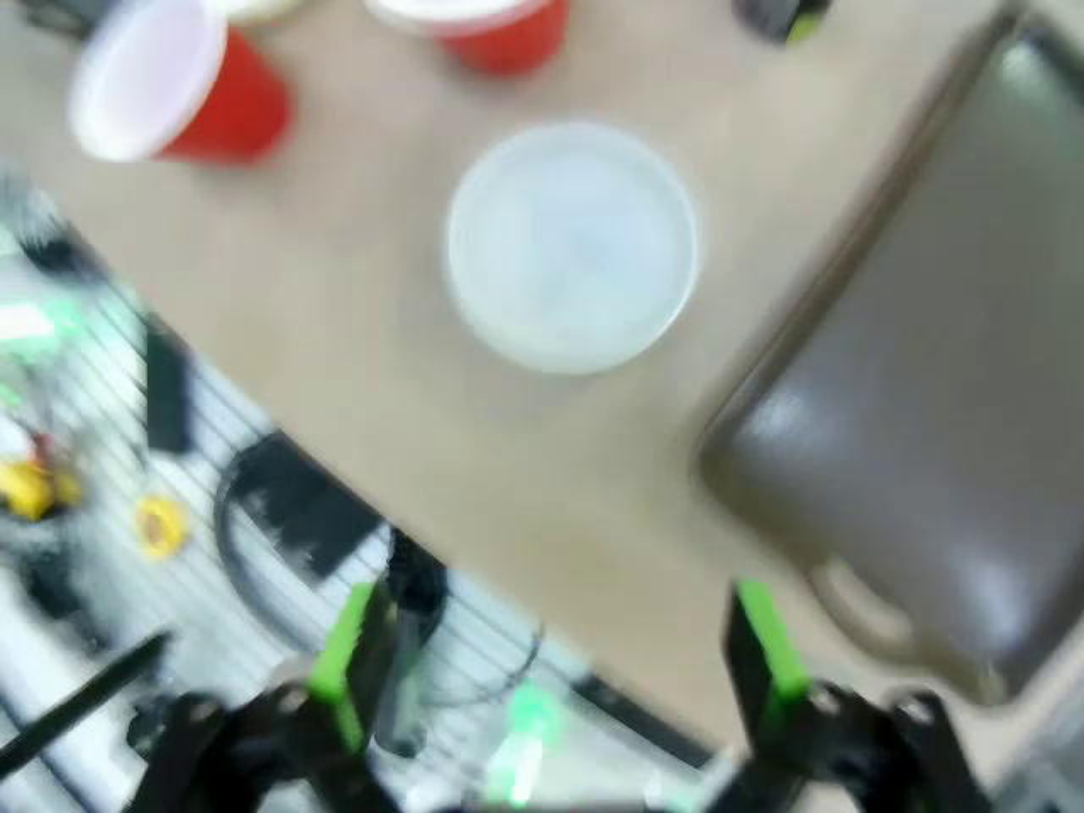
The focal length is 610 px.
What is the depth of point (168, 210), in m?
0.34
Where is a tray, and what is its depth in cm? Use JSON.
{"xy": [949, 424], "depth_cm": 28.6}
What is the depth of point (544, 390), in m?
0.32
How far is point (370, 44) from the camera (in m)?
0.31
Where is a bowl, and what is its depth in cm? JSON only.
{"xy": [571, 248], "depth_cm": 30.7}
